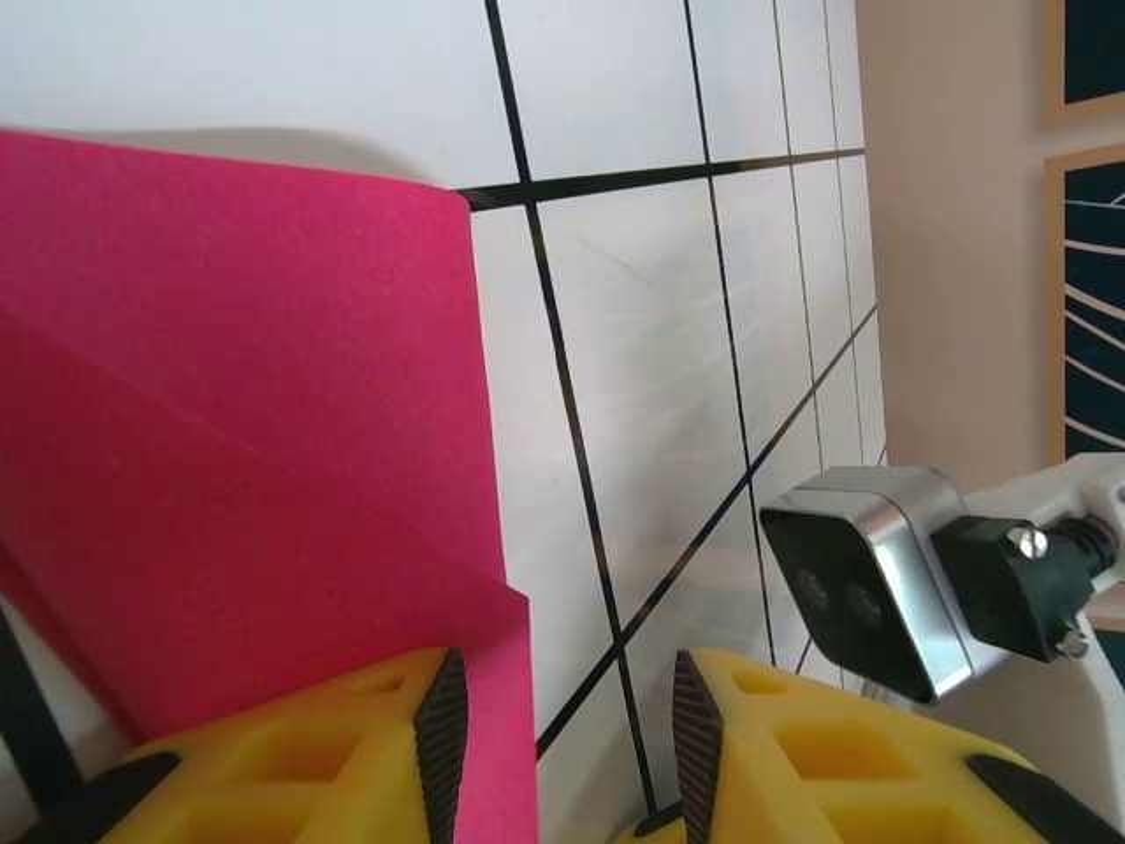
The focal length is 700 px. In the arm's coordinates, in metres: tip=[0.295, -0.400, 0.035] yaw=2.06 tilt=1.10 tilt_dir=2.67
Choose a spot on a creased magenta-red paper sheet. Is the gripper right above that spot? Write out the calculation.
Creased magenta-red paper sheet: pixel (248, 475)
Spot straight below the gripper: (425, 653)
Error right in the picture ≈ -0.035 m
Error up in the picture ≈ 0.026 m
Picture right, in the arm's axes = (cos(yaw), sin(yaw)) = (cos(2.06), sin(2.06)) = (-0.470, 0.883)
Picture up, in the arm's axes = (-sin(yaw), cos(yaw)) = (-0.883, -0.470)
Move = error right × picture right + error up × picture up = -0.035 × (-0.470, 0.883) + 0.026 × (-0.883, -0.470) = (-0.007, -0.043) m
New position = tip + move = (0.295, -0.400) + (-0.007, -0.043) = (0.288, -0.443) m
Distance to move = √((-0.007)² + (-0.043)²) = 0.044 m
Lined up (within 0.02 m)? 0.044 ≥ 0.02, so no
